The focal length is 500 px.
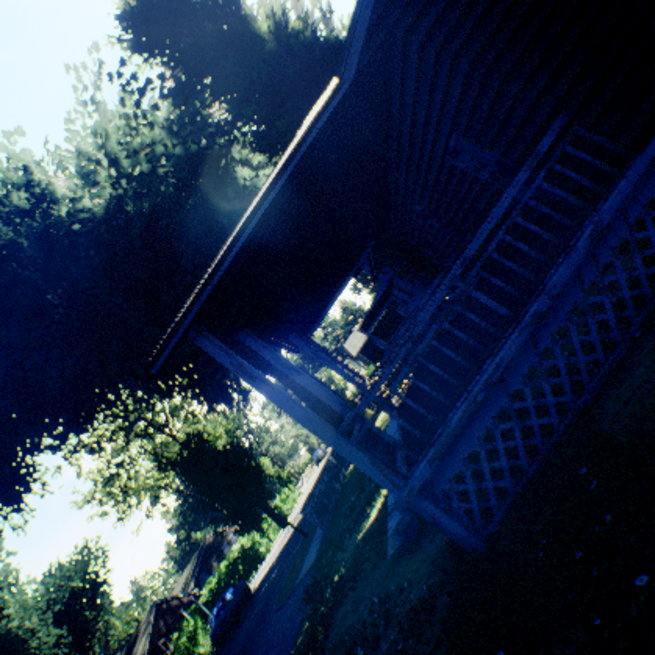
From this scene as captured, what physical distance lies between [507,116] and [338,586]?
10.4 m

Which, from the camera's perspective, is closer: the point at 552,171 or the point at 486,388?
the point at 486,388

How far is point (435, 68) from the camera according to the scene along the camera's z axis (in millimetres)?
6877

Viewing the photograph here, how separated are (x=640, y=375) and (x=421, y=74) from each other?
4.80m

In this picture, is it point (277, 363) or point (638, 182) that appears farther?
point (277, 363)

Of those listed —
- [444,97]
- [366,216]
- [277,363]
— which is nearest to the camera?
[444,97]

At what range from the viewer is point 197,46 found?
756 inches

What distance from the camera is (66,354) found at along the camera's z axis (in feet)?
71.1

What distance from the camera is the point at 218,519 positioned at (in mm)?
23677

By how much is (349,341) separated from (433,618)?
211ft

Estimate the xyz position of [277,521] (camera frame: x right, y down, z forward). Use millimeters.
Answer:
(-5230, 18784, 50758)

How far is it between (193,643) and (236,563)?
16.3m

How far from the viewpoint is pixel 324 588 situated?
44.8 feet

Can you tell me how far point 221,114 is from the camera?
830 inches

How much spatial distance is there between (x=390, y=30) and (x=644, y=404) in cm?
530

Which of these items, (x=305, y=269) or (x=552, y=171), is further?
(x=305, y=269)

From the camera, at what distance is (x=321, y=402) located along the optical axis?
32.3 metres

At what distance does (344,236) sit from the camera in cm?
1248

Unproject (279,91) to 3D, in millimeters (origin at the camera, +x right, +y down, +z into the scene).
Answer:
(-1817, -8759, 17723)

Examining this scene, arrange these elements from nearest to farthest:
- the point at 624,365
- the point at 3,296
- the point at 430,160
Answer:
the point at 624,365
the point at 430,160
the point at 3,296

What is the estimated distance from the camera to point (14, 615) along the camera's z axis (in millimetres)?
43967

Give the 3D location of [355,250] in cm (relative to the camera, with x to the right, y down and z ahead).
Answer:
(78, -237, 1531)

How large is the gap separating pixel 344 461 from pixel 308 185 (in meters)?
25.0
